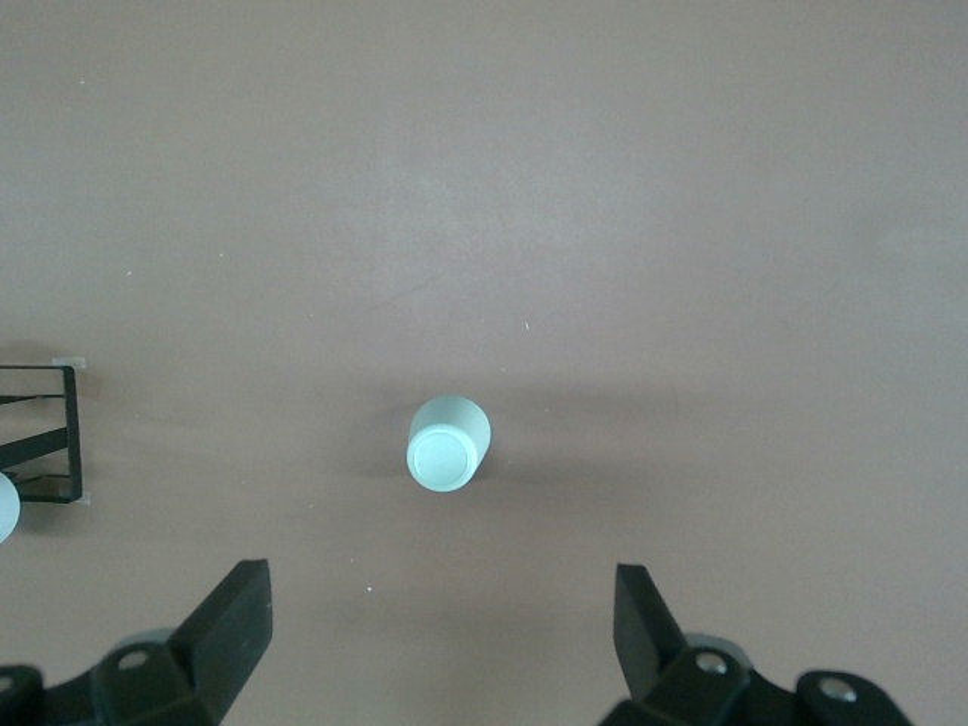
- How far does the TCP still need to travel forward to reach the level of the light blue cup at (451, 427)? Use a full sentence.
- Along the tool axis, the light blue cup at (451, 427) sits beyond the tool tip by 29.4 centimetres.
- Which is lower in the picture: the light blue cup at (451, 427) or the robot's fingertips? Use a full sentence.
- The robot's fingertips are lower in the picture.
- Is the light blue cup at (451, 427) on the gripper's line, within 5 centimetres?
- yes
